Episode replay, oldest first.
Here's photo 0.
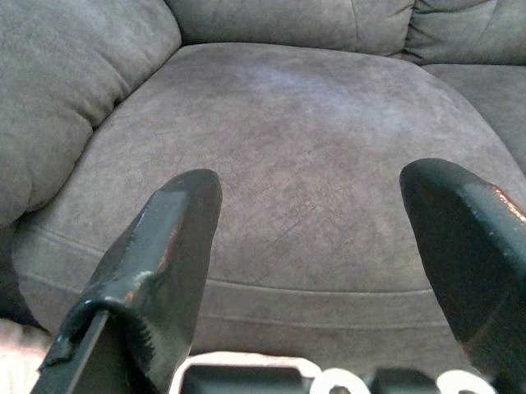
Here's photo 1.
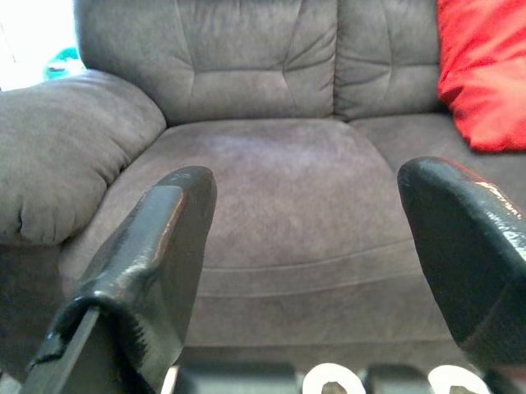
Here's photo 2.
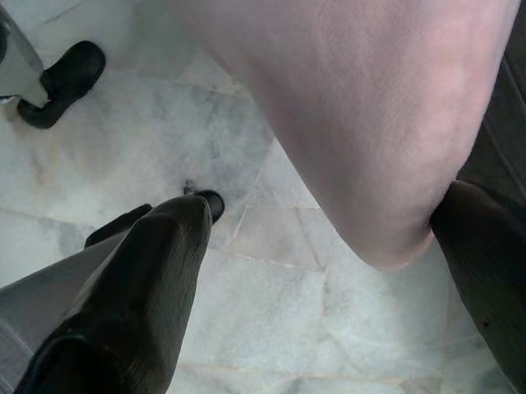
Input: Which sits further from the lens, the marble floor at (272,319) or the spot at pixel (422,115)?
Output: marble floor at (272,319)
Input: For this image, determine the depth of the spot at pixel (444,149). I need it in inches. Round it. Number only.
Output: 3
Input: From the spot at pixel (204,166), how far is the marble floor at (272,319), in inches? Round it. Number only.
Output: 14
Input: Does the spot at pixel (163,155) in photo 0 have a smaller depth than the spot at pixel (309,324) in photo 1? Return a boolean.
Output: True
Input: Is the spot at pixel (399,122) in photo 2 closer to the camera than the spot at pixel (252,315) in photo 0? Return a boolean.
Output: True
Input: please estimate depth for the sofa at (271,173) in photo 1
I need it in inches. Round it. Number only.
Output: 20
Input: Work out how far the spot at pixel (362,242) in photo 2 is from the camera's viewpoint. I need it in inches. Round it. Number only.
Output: 4
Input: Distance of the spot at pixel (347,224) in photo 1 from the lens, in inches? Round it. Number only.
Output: 18
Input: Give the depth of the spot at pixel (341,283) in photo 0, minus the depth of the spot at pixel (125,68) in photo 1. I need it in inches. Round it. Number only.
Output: -20
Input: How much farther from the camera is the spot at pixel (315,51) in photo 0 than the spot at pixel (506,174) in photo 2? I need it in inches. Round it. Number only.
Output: 9
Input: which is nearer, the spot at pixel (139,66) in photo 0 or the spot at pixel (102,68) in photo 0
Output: spot at pixel (102,68) in photo 0
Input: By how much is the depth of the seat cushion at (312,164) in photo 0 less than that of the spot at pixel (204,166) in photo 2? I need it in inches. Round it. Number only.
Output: 13
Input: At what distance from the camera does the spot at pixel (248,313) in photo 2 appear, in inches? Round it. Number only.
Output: 27
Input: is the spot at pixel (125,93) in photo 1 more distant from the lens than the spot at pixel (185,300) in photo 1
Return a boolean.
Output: True
